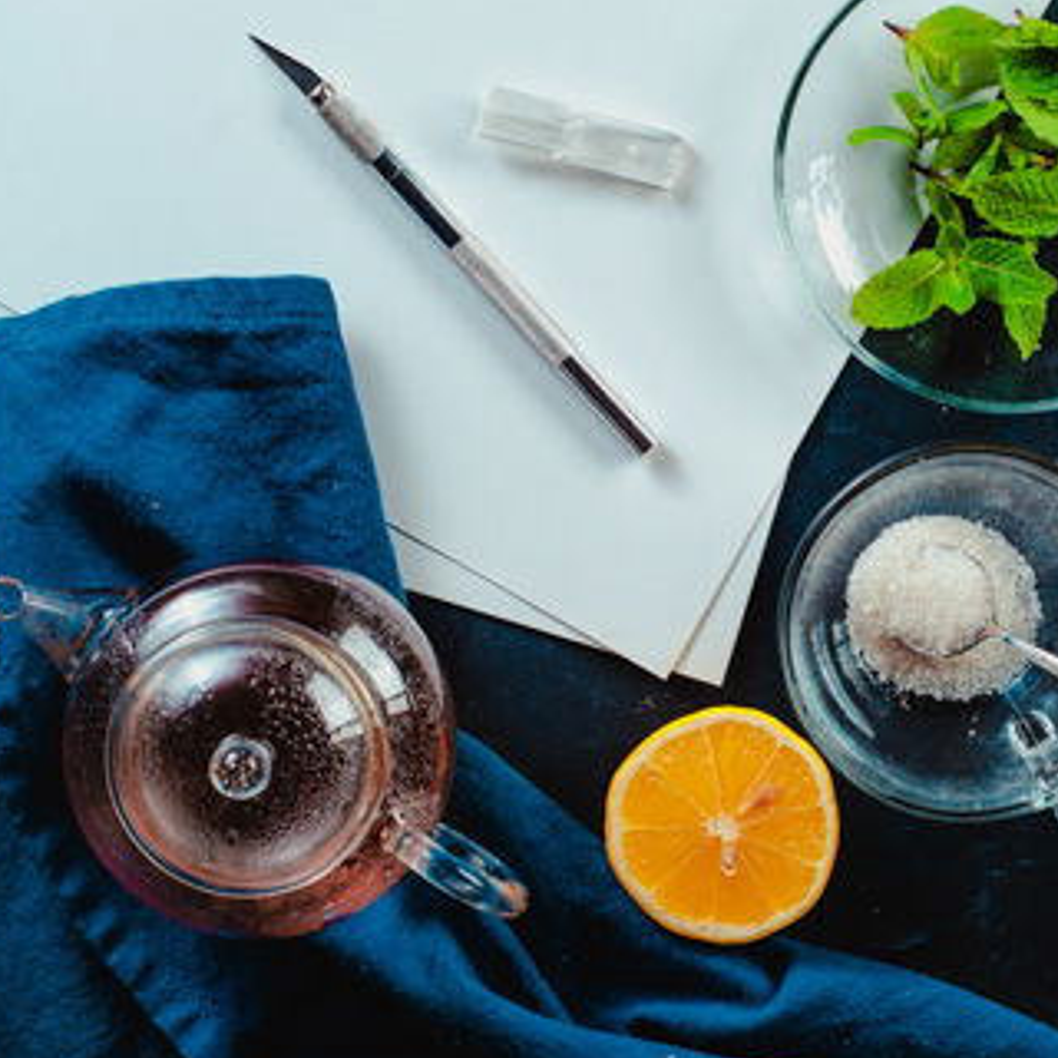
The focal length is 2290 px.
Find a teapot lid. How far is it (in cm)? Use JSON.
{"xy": [246, 752], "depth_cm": 55.0}
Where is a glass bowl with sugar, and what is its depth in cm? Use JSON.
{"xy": [947, 619], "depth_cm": 62.1}
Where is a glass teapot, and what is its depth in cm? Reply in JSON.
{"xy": [259, 745], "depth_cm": 55.1}
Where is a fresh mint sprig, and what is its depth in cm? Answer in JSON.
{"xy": [1019, 166], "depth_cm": 60.4}
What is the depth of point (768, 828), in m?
0.616
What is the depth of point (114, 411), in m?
0.614
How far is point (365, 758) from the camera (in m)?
0.561
